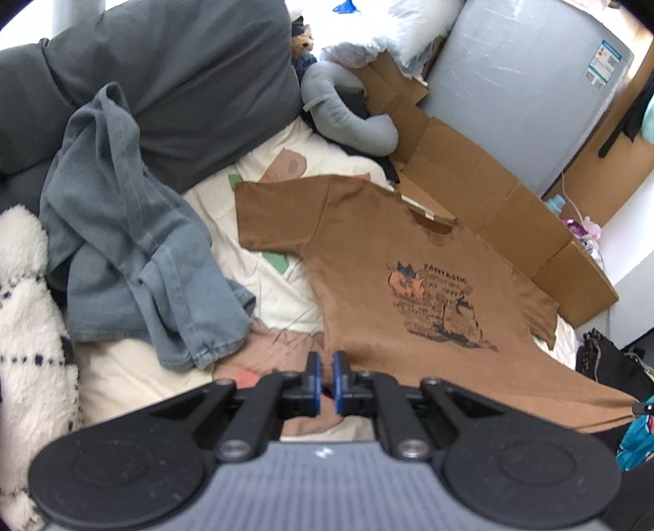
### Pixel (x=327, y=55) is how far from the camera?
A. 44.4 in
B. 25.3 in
B.

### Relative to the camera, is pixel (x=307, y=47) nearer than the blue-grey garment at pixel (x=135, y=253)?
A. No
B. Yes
A.

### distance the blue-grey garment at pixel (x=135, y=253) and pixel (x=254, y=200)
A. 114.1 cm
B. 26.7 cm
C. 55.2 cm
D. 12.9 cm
B.

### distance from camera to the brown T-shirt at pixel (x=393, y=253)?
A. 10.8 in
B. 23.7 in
B.

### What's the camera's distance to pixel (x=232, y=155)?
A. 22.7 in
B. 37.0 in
A.

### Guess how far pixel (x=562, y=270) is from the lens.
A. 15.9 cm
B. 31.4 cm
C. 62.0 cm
C.

